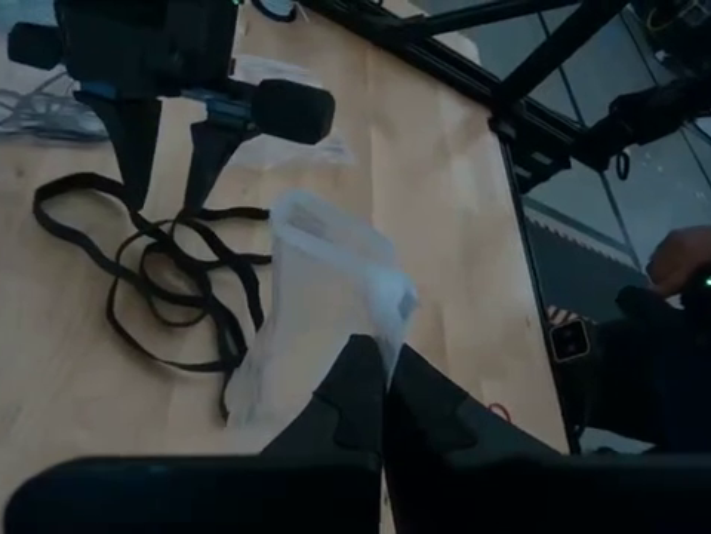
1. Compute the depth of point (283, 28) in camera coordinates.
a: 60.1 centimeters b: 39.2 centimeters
a
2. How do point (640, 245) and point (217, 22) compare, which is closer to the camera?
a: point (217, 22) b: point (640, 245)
a
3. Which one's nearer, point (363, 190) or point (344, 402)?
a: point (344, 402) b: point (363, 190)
a
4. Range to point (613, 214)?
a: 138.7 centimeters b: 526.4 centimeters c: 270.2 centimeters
c
